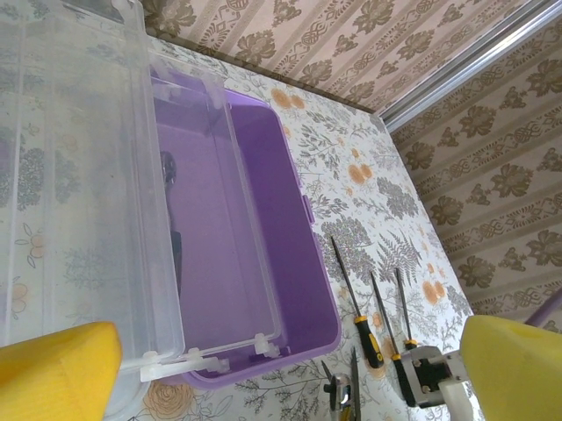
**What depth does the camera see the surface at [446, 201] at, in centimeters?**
74.5 cm

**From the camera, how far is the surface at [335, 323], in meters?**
0.297 m

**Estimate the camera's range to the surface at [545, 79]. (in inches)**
24.3 in

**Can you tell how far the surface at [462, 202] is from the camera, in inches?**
28.4 in

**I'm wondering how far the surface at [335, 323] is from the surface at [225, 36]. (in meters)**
0.416 m

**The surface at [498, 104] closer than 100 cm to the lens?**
Yes

